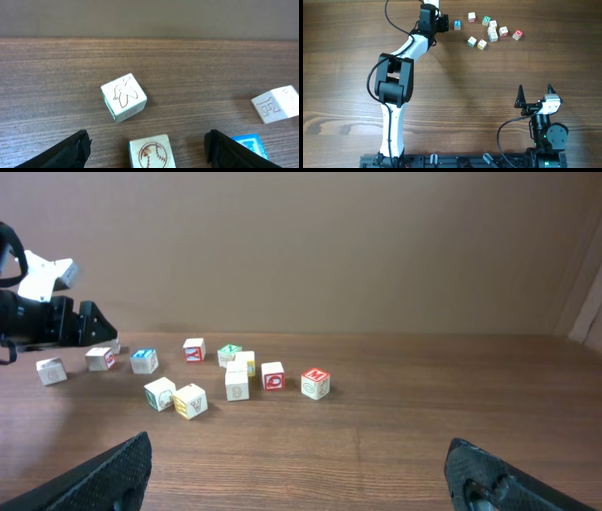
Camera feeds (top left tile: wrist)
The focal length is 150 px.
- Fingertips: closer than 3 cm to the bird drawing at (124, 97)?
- No
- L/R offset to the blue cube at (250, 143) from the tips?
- 8.6 cm right
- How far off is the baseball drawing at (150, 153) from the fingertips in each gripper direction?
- 0.1 cm right, 2.5 cm down, 0.9 cm forward
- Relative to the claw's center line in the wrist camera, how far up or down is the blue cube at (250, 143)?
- 2.8 cm down
